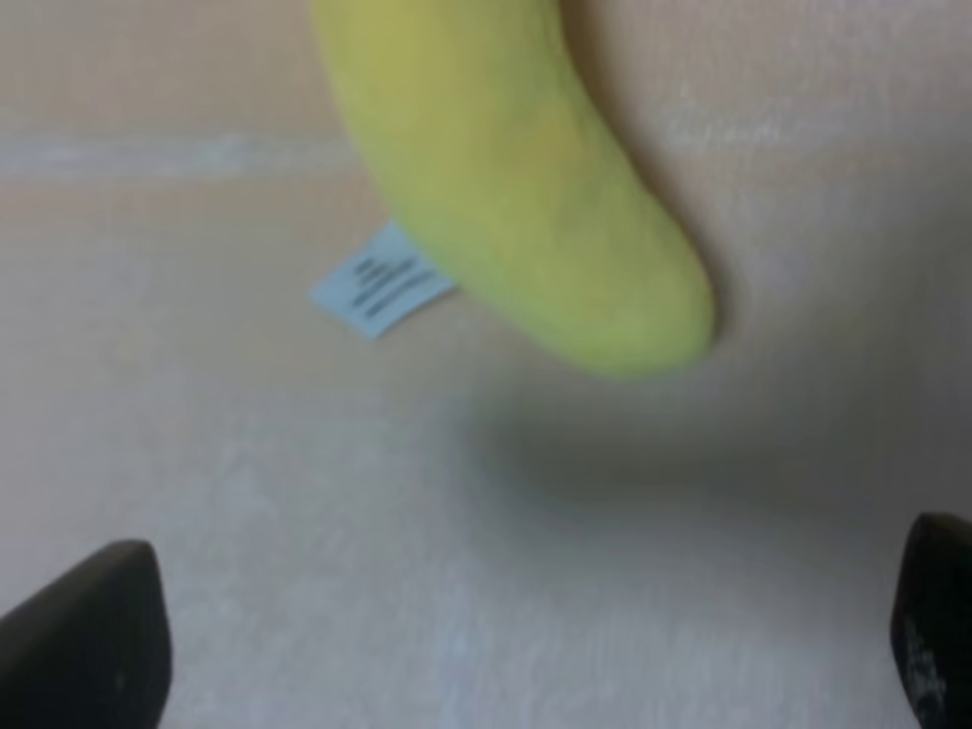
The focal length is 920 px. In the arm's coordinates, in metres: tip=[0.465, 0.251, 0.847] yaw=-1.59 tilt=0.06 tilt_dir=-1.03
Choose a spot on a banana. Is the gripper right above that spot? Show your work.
Banana: pixel (494, 160)
Where the gripper would land: (482, 335)
Gap right in the image ≈ 0.001 m
Gap up in the image ≈ 0.047 m
Image right, in the arm's axes = (cos(yaw), sin(yaw)) = (cos(-1.59), sin(-1.59)) = (-0.019, -1.000)
Image up, in the arm's axes = (-sin(yaw), cos(yaw)) = (1.000, -0.019)
Move = gap right × image right + gap up × image up = 0.001 × (-0.019, -1.000) + 0.047 × (1.000, -0.019) = (0.047, -0.002) m
New position = tip + move = (0.465, 0.251) + (0.047, -0.002) = (0.512, 0.249) m
Distance to move = √(0.047² + (-0.002)²) = 0.047 m
Lined up (within 0.02 m)? 0.047 ≥ 0.02, so no
